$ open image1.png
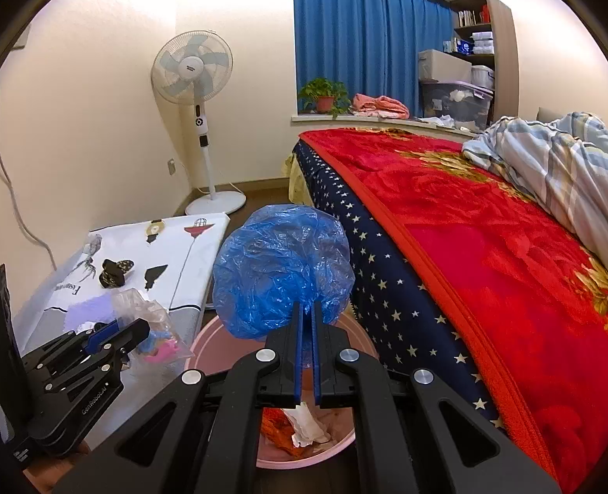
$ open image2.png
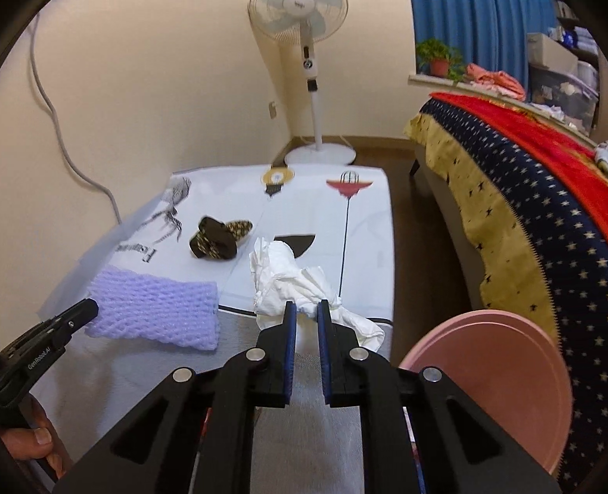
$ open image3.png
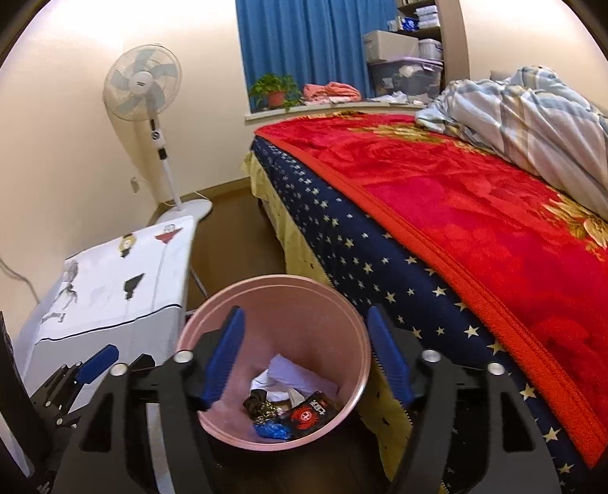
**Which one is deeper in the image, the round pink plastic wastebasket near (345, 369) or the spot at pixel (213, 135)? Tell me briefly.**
The spot at pixel (213, 135) is further away.

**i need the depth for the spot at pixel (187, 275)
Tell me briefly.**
Roughly 39.0 centimeters from the viewpoint.

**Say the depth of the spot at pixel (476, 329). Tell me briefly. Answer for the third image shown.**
Roughly 12.0 centimeters.

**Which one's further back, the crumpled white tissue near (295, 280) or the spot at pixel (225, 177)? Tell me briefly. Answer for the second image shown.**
I think the spot at pixel (225, 177).

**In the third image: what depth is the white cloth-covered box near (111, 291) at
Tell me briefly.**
37.3 centimeters or so.

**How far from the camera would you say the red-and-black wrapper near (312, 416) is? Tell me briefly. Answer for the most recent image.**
That's 31.2 centimeters.

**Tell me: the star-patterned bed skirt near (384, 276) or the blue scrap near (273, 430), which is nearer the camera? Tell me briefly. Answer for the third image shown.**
the star-patterned bed skirt

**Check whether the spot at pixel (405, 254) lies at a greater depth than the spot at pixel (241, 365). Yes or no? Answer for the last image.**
No

